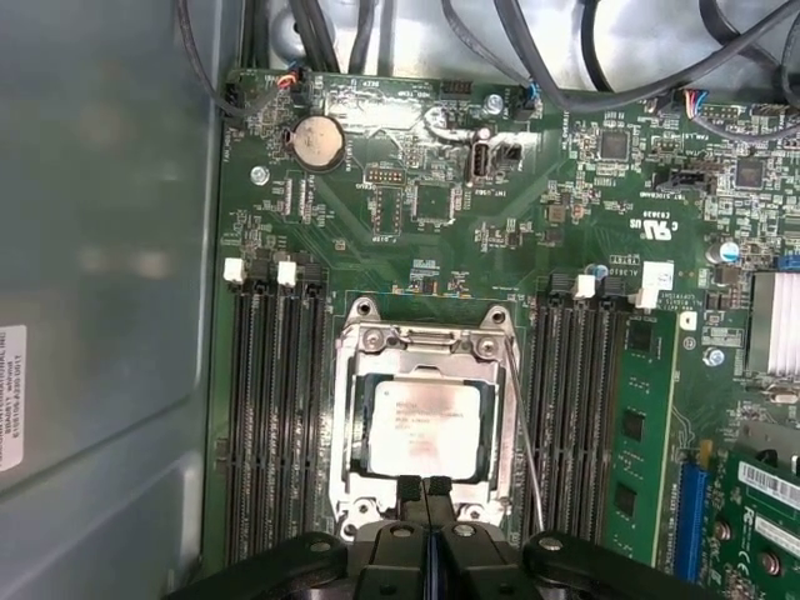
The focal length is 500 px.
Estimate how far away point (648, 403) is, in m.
0.18
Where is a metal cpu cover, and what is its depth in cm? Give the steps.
Position in the image: (426, 400)
Opposite edges: (334, 417), (515, 427)
Span in the image = √((515 − 334)² + (427 − 417)²) = 181 px
Real span ≈ 7.5 cm
Depth = focal length × real span ÷ span in the image = 500 × 7.5 ÷ 181 = 20.7 cm
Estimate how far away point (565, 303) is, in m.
0.20
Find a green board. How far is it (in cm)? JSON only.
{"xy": [440, 249], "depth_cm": 20.6}
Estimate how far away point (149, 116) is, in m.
0.15
